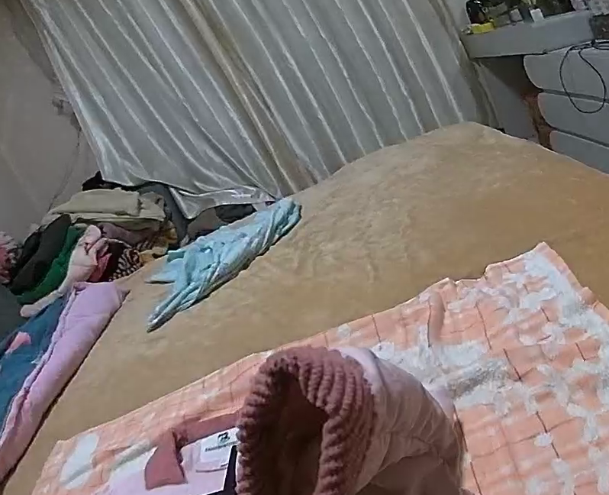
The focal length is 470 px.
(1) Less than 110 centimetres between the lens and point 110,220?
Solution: No.
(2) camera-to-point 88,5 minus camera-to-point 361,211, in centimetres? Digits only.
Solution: 121
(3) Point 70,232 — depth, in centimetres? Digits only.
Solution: 219
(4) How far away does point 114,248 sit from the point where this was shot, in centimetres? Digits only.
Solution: 222
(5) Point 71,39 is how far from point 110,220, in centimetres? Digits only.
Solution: 129
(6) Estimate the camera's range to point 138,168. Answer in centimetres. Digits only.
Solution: 274
